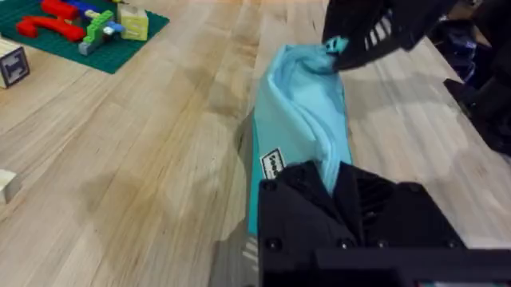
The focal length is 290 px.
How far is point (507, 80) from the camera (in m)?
0.452
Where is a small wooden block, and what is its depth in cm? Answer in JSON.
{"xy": [14, 64], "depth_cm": 25.2}
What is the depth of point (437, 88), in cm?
55.3
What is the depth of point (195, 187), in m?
0.240
